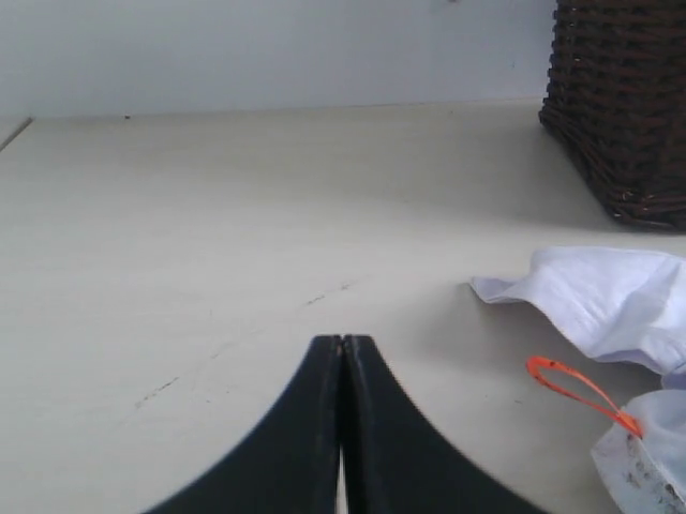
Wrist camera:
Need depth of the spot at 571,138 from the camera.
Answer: About 53.3 centimeters
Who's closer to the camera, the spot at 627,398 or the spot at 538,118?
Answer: The spot at 627,398
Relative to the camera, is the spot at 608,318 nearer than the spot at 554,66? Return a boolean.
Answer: True
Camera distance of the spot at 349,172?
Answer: About 52.4 centimeters
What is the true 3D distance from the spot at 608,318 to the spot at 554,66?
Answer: About 34.0 centimeters
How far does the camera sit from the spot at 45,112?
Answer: About 65.6 centimeters
